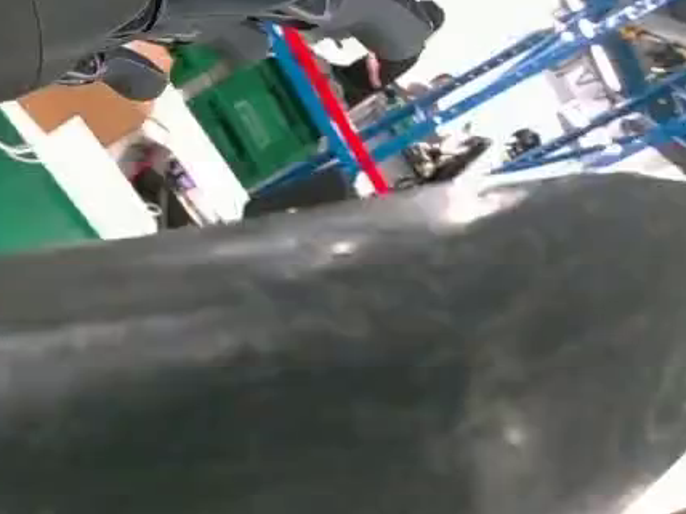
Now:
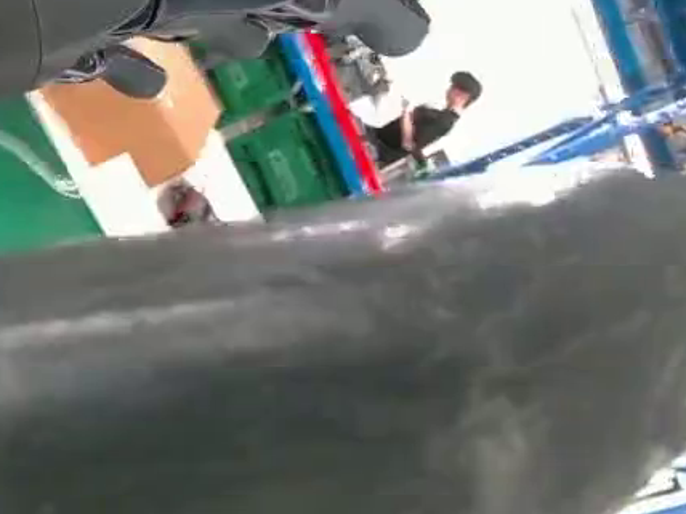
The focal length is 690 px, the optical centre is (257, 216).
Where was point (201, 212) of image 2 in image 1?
[167, 165]
